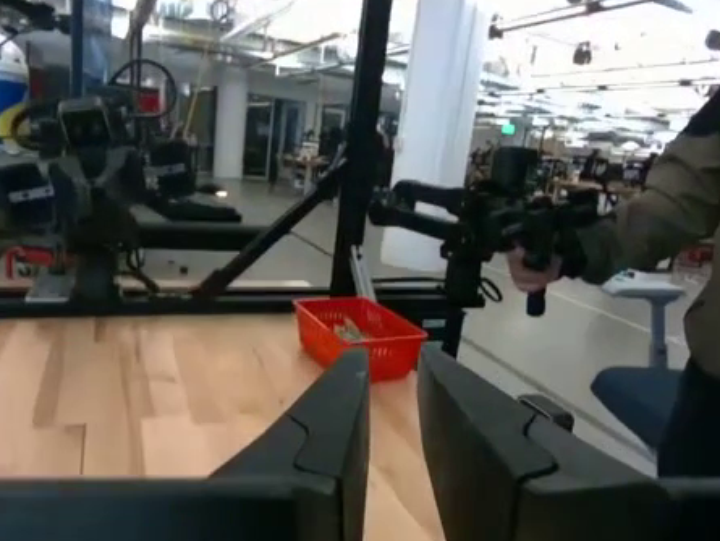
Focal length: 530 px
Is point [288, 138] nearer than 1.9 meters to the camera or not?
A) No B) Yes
A
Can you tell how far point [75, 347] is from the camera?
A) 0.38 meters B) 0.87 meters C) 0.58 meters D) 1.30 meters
C
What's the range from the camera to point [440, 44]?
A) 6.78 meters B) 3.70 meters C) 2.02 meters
B
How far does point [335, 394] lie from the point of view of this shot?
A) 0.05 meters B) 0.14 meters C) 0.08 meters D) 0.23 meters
C
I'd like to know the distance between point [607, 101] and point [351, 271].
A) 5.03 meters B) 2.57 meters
A
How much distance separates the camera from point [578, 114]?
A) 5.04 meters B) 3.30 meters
A
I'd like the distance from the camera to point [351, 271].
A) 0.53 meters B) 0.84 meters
B
